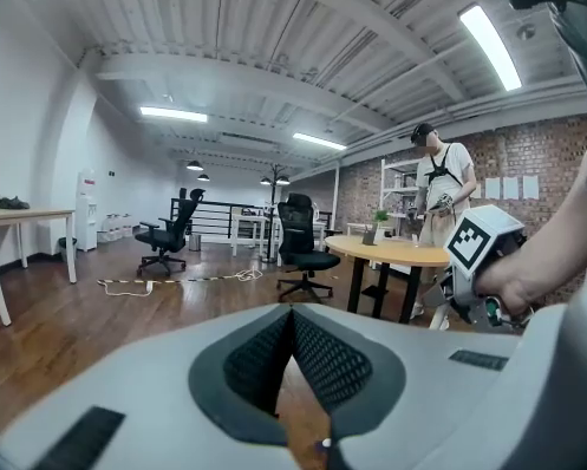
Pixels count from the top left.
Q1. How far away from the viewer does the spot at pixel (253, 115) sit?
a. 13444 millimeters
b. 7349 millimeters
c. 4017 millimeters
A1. c

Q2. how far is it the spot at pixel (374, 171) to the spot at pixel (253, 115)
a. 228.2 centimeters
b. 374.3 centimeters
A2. b

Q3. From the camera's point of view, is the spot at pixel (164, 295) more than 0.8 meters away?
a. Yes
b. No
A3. a

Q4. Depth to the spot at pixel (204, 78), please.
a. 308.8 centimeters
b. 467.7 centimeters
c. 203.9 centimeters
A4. c

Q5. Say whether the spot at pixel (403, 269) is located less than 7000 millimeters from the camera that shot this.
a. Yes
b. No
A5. a

